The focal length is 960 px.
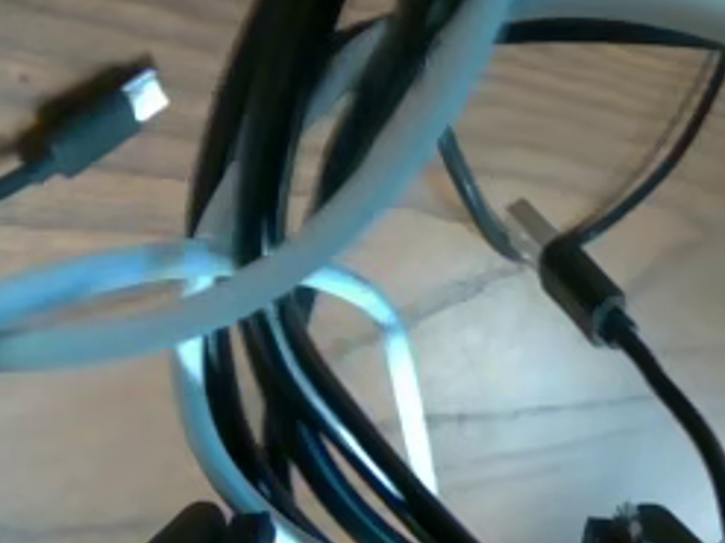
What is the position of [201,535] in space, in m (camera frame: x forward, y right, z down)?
(0.089, -0.014, 0.024)

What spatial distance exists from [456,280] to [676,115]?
0.311ft

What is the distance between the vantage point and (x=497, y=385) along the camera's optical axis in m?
0.30

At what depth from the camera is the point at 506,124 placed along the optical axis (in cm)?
24.2

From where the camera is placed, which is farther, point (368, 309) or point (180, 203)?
point (368, 309)

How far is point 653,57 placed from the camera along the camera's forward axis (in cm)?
26.9

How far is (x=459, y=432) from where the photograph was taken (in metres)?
0.30

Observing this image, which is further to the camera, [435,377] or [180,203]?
[435,377]

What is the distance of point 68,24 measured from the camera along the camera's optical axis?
0.16 metres

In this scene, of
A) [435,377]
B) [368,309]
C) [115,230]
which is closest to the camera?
[115,230]

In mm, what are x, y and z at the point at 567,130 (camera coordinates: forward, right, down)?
(260, 57, -39)

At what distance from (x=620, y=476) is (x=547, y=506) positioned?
54mm

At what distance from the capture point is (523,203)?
0.865 ft

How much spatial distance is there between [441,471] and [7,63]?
0.20 meters

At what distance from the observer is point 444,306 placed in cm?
26.3

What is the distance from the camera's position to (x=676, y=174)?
1.023ft

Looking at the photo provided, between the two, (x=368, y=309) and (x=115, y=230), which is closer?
(x=115, y=230)

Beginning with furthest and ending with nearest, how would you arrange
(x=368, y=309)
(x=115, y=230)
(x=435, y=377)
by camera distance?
(x=435, y=377) → (x=368, y=309) → (x=115, y=230)

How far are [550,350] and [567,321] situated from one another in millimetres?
11

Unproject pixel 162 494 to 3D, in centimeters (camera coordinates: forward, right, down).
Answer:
(22.9, -4.6, 5.2)

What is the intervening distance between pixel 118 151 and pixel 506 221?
121 mm

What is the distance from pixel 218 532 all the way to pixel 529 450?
0.26 meters

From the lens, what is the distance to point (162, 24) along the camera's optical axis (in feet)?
0.55
